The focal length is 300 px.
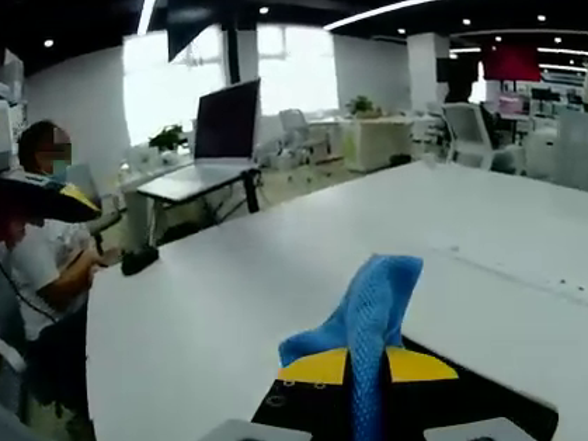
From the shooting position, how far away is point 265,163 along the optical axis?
15.922 ft

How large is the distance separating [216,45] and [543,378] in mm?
5187

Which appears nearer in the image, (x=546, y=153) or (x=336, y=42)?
(x=546, y=153)

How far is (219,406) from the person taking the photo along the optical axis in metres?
0.257

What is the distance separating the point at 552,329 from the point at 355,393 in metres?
0.330

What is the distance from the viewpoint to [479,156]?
1.700 metres

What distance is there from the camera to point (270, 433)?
0.056 metres

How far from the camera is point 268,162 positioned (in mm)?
4832

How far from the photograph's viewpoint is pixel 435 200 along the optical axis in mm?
688

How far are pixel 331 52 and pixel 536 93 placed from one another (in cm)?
449.3

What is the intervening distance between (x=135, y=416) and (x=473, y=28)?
6835 mm

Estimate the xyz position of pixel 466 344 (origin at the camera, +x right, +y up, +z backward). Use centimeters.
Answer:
(18.5, -14.1, -26.7)

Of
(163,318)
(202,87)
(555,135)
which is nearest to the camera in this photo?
(163,318)

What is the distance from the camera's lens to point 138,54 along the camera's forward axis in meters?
3.515

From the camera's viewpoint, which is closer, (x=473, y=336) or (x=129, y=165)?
(x=473, y=336)

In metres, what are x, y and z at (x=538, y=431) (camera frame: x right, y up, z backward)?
(0.193, -0.186, -0.136)

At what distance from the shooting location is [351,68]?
5.361 m

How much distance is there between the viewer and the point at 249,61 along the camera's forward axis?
4464 millimetres

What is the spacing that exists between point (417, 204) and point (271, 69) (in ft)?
15.780

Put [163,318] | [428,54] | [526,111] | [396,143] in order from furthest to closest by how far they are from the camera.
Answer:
[428,54]
[396,143]
[526,111]
[163,318]

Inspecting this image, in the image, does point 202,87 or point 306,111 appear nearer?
point 202,87

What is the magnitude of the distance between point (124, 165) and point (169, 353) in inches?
112.40

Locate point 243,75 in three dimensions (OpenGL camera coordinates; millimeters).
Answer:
(-931, 2380, -4480)
